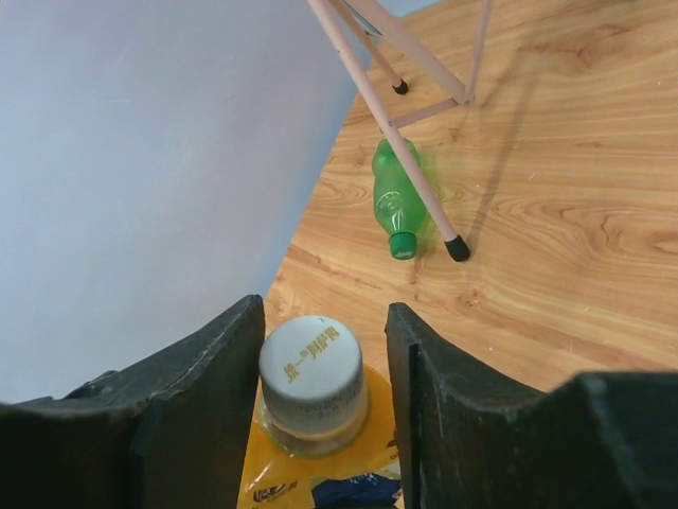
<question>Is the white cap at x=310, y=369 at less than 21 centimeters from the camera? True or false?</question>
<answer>true</answer>
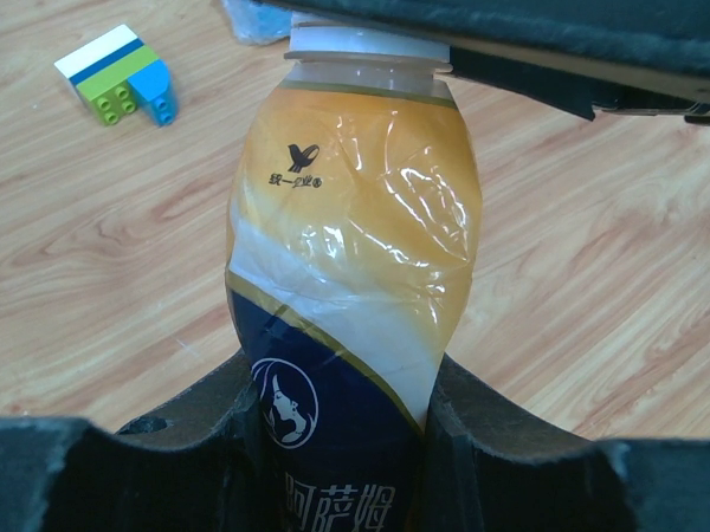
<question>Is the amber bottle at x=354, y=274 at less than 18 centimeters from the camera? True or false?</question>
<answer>true</answer>
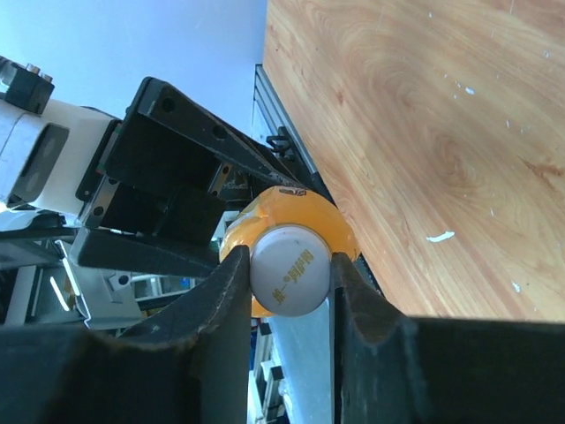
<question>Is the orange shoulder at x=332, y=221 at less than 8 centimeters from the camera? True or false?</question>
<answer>false</answer>
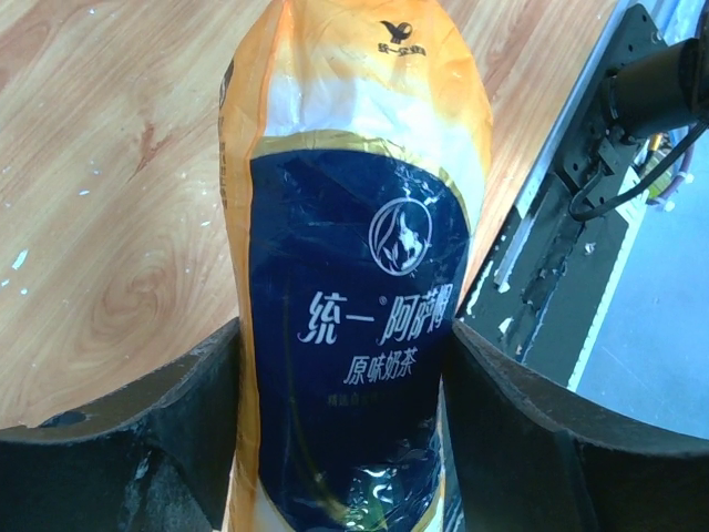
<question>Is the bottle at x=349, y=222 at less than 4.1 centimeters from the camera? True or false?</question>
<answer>false</answer>
